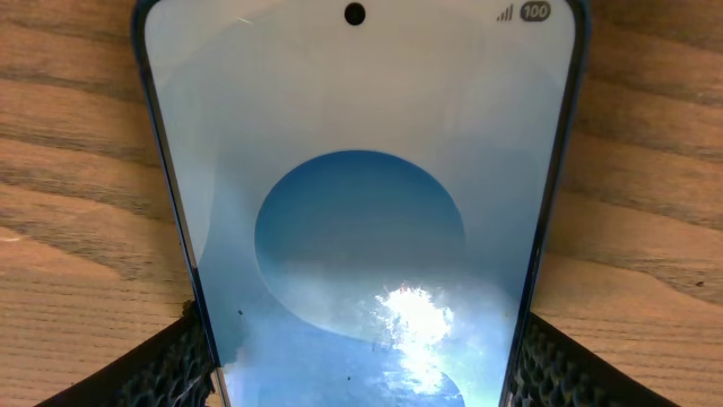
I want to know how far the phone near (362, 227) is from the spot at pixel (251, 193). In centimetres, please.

Looks like 2.2cm.

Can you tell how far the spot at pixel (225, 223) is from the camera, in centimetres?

Roughly 7.4cm from the viewpoint.

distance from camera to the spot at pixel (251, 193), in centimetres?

7.1cm from the camera.

